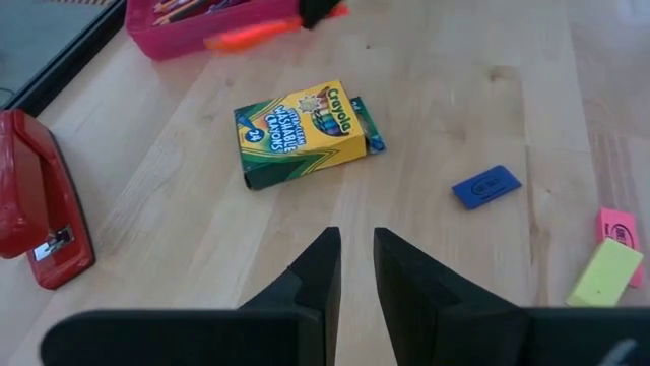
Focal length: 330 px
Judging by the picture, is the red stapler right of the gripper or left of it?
left
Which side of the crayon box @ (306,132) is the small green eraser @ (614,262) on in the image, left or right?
right
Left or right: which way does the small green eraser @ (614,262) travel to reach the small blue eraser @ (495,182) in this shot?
left
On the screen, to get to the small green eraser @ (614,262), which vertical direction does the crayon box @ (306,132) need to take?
down
